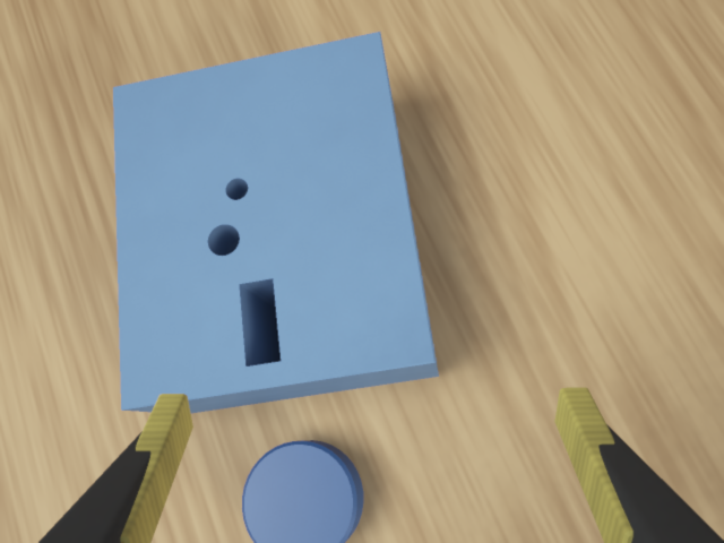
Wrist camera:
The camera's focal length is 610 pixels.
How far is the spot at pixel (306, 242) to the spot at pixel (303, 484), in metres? 0.092
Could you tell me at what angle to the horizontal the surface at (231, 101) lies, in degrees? 0
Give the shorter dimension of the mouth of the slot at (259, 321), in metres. 0.013
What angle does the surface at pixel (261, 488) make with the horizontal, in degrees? 0
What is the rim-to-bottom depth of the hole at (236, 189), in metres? 0.013
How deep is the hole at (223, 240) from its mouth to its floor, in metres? 0.020
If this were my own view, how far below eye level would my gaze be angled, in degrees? 73
